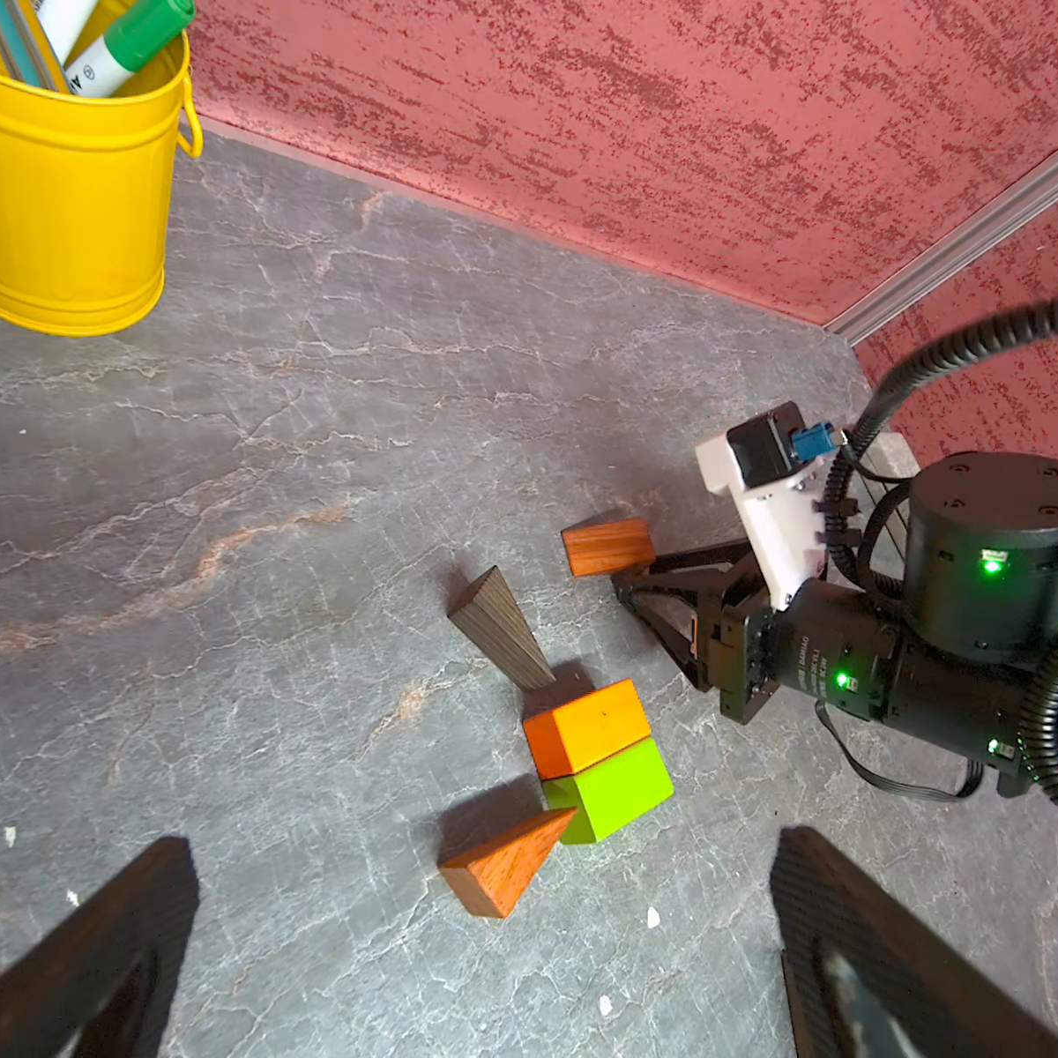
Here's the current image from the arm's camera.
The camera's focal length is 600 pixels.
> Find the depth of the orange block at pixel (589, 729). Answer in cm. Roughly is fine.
30 cm
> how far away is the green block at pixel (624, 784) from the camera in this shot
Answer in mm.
303 mm
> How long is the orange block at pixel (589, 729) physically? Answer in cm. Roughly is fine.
7 cm
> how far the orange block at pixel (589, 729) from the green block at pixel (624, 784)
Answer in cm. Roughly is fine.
3 cm
